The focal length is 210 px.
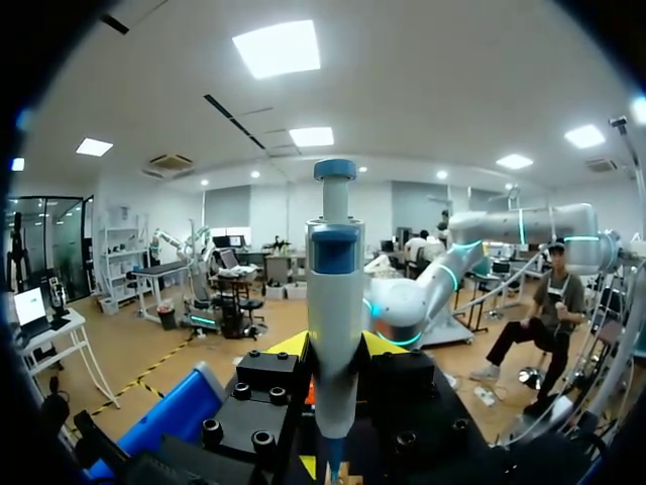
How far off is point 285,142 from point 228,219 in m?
3.333

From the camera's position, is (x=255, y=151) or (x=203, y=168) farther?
(x=203, y=168)

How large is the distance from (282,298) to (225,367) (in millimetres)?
2071

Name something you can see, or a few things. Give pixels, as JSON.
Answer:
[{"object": "pipette", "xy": [335, 274]}]

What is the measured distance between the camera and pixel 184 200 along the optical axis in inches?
184.37

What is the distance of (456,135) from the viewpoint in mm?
2377

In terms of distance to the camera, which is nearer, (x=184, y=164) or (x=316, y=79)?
(x=316, y=79)

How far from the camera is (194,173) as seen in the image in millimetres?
3512

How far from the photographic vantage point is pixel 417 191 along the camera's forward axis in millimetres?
5233

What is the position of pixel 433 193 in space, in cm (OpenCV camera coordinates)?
(272.1, -161.3, 523.0)

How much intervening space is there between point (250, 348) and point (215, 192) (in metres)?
5.029

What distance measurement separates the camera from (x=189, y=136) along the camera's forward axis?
7.089 ft

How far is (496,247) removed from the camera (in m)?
4.403

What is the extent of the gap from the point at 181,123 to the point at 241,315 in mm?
2697

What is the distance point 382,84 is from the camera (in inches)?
60.25

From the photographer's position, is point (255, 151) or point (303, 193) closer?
point (255, 151)

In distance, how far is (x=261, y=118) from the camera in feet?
7.047

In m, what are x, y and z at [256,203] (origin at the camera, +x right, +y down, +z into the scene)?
(-2.025, -1.306, 5.337)
